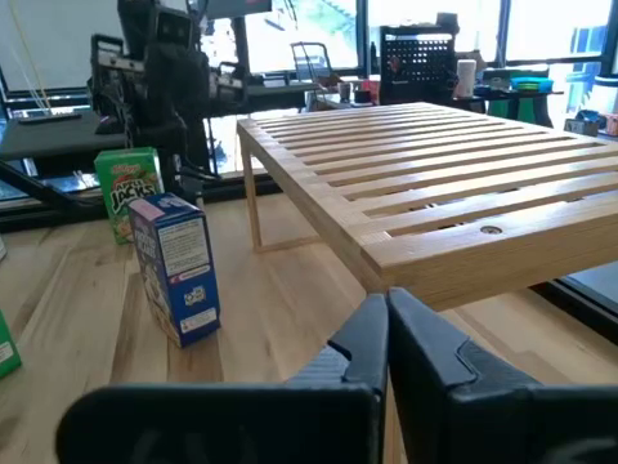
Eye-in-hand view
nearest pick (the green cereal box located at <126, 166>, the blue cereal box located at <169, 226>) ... The blue cereal box.
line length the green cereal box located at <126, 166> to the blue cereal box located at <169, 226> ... 28 cm.
